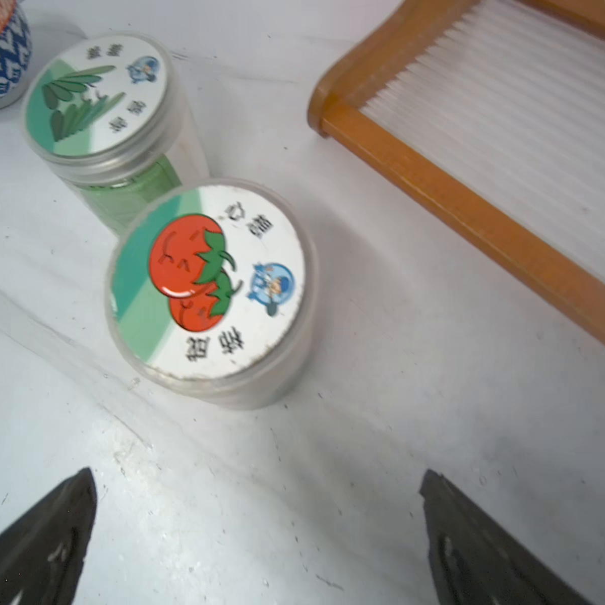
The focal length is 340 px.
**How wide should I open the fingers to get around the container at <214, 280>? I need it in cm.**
8.1

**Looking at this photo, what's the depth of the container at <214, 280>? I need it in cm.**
12.5

